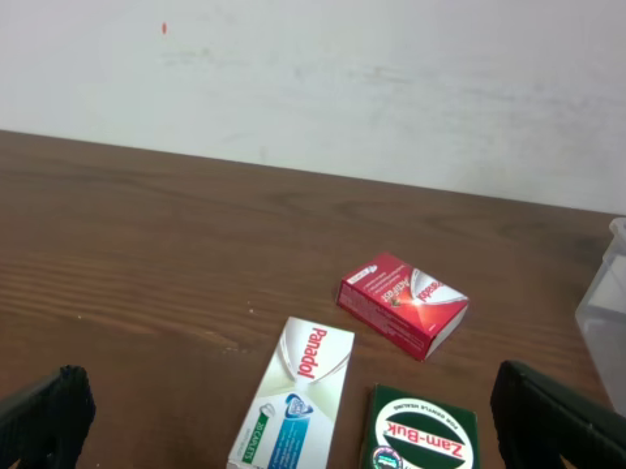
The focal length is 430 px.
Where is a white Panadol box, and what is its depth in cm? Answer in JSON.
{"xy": [283, 442], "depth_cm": 23.1}
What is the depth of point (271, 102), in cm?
56.4
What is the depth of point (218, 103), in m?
0.57
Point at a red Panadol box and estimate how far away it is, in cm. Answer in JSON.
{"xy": [390, 293], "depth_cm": 34.6}
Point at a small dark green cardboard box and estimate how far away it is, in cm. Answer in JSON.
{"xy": [419, 429], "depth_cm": 24.9}
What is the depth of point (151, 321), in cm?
33.4
